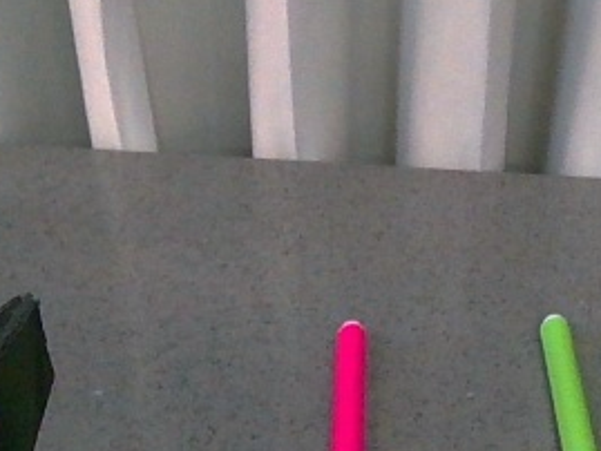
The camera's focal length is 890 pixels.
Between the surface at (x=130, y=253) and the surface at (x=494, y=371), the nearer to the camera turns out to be the surface at (x=494, y=371).
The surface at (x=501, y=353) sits 48.6 cm from the camera.
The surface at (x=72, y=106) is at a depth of 71.6 cm.
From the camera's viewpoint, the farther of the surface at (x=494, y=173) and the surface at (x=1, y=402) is the surface at (x=494, y=173).
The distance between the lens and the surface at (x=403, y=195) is 61.5 cm.
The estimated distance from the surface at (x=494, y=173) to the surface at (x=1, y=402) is 57.5 cm.
